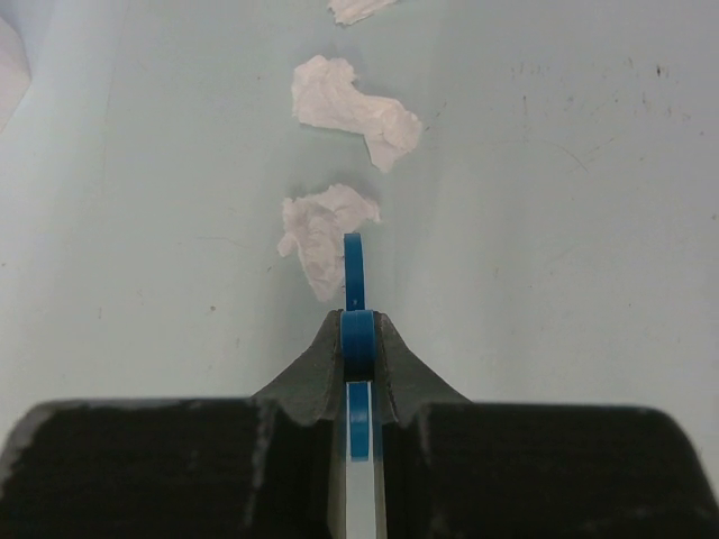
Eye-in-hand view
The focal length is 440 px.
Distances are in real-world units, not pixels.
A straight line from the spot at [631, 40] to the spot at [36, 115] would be 0.558 m long.
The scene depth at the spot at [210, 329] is 0.355 m.
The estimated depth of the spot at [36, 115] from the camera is 0.437 m.
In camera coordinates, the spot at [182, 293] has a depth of 0.366 m.
